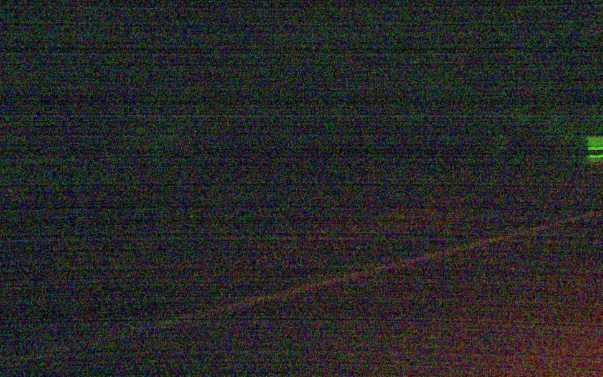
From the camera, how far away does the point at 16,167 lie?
21.7ft

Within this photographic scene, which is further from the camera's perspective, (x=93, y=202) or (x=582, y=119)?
(x=582, y=119)

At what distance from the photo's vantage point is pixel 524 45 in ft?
53.1

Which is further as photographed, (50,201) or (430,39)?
(430,39)

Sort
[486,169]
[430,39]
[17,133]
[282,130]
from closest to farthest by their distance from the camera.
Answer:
[17,133] → [282,130] → [486,169] → [430,39]

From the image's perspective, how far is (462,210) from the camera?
8.88m

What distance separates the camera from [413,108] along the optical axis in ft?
43.6

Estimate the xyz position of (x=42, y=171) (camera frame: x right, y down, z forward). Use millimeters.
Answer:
(-2929, -183, 6845)

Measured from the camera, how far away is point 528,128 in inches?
618

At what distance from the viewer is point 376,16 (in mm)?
14909

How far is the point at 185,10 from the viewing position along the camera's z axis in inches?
375

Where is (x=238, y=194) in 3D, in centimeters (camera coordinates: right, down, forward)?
(-78, 6, 762)

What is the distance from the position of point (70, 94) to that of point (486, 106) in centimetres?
1028

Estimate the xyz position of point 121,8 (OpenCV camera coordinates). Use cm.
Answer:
(-245, -235, 806)

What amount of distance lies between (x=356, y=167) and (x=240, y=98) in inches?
93.3

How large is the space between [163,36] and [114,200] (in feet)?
9.03

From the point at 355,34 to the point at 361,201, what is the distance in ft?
18.3

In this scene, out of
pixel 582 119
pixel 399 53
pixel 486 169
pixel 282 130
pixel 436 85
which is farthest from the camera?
pixel 582 119

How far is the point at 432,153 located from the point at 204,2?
5840 millimetres

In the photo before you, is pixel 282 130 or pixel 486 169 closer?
pixel 282 130

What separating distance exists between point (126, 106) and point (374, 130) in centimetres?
634

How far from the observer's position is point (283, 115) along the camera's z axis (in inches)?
407

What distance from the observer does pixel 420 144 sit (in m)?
13.3
